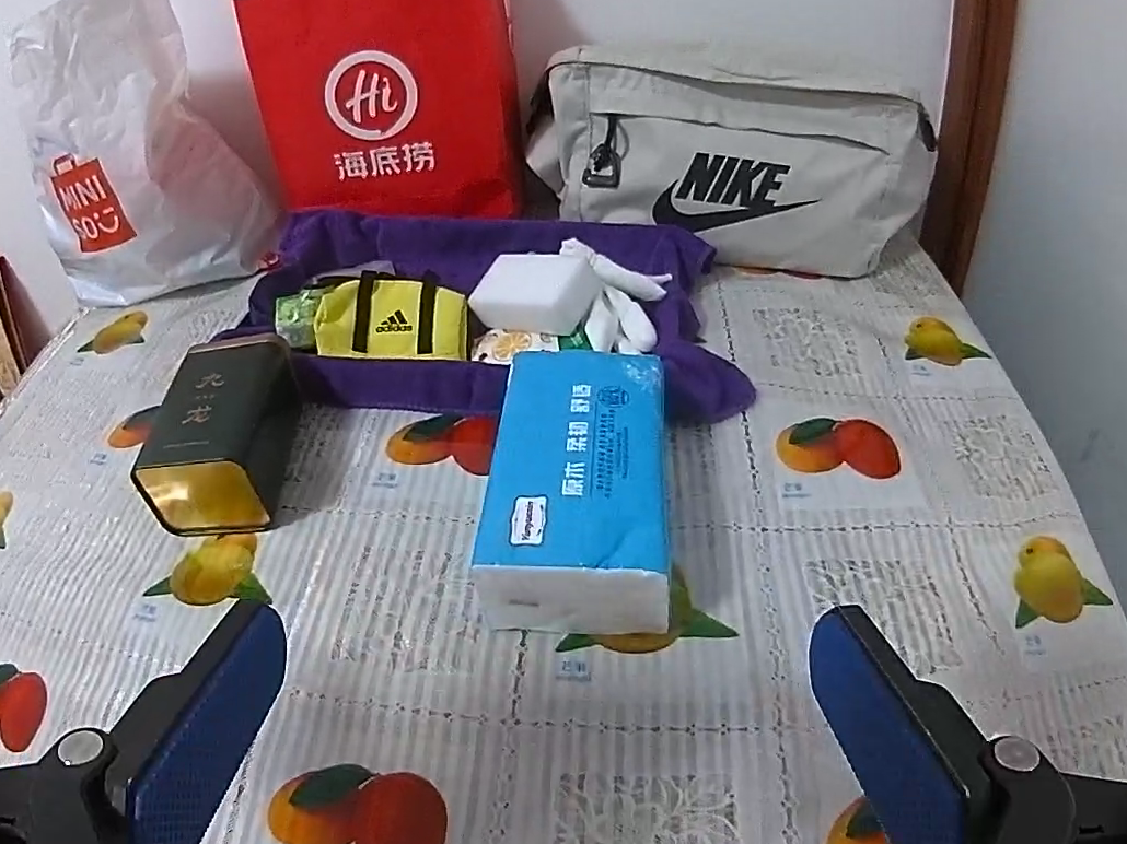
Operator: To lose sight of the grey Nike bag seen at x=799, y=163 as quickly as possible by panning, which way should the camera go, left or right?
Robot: left
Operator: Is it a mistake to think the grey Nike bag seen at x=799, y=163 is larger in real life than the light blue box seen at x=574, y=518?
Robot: no
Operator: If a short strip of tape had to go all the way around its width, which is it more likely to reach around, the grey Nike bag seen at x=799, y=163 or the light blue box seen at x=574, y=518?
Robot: the light blue box
